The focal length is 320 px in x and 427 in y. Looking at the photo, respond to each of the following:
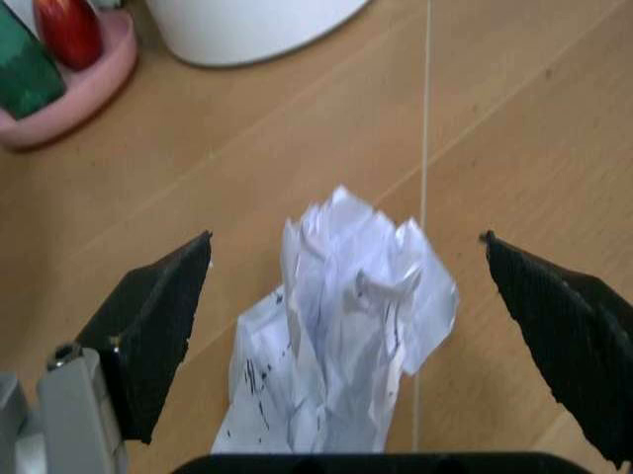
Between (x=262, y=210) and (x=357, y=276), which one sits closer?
(x=357, y=276)

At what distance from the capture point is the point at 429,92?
286 mm

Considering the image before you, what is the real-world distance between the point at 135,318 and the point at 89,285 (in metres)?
0.24

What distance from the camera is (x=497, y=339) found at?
0.582 ft

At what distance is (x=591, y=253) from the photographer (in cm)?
18.8

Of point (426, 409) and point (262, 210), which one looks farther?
point (262, 210)

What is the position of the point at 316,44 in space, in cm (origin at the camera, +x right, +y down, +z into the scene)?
(0.4, -16.7, 36.5)

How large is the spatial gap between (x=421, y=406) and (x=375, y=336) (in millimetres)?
51

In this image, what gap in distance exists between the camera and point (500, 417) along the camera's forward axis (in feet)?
0.53

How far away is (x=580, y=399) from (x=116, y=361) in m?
0.11

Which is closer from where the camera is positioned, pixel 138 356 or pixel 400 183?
pixel 138 356

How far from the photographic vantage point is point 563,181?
215 millimetres

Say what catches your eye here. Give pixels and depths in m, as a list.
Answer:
- crumpled white paper [345, 326]: 0.145 m

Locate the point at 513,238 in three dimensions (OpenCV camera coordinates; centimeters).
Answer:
(12.8, 0.0, 20.3)

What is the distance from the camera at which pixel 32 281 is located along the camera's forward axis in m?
0.28

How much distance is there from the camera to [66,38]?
425mm

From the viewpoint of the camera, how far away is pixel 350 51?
1.126ft

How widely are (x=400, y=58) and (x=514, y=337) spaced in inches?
9.00
